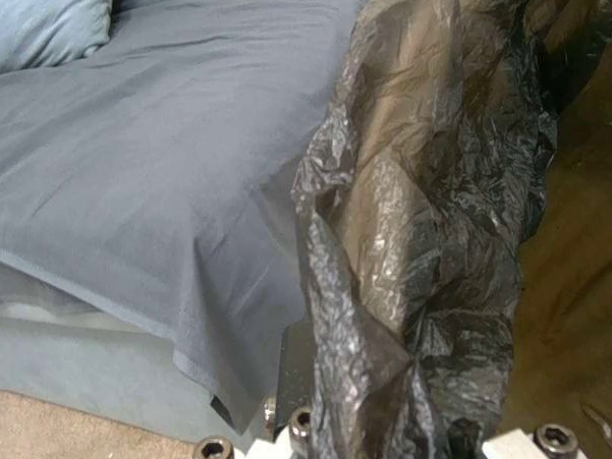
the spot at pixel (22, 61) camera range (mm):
990
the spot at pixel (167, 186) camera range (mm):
501
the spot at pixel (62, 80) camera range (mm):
876
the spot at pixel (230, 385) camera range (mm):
476
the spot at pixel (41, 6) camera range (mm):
978
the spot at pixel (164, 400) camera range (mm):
617
